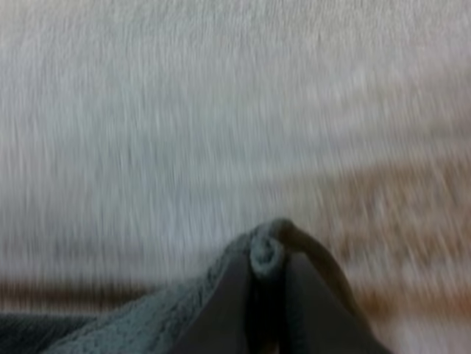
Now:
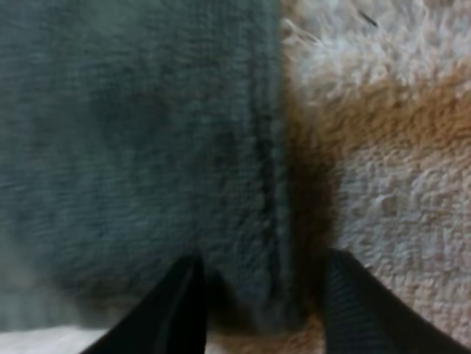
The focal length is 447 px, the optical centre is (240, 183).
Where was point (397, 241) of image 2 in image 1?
out of view
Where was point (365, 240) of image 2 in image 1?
out of view
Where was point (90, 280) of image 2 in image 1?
out of view
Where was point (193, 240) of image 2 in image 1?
out of view
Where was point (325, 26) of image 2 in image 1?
[402, 267]
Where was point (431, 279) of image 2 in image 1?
out of view
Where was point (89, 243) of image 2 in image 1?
out of view
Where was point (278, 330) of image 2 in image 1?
out of view
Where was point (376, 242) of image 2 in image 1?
out of view
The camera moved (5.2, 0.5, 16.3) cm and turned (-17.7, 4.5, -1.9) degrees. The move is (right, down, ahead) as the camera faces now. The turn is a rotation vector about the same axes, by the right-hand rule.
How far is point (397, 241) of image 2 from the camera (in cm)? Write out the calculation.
Match in image 1: out of view, so can't triangulate
Depth ≈ 10.9 cm
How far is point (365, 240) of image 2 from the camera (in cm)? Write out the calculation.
Match in image 1: out of view, so can't triangulate
Depth ≈ 11.1 cm
